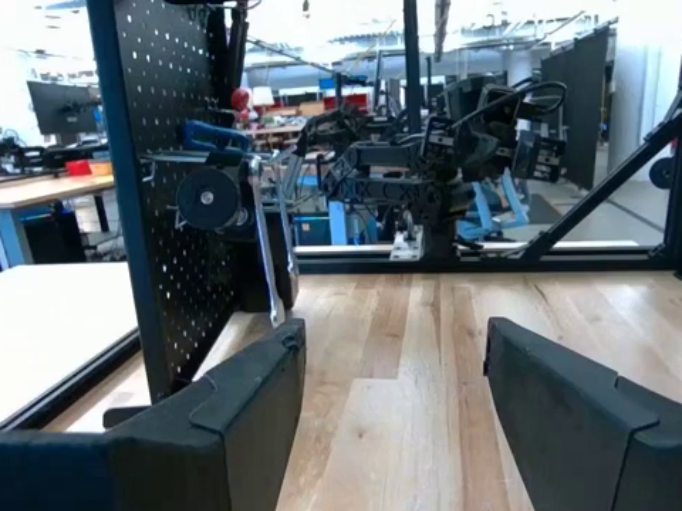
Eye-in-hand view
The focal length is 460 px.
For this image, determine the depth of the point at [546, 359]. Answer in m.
0.080

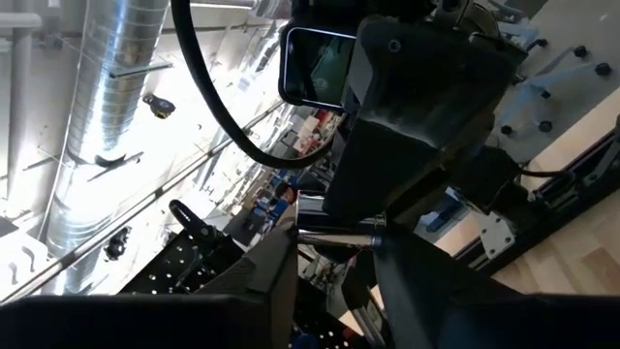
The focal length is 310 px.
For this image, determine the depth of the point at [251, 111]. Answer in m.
5.421

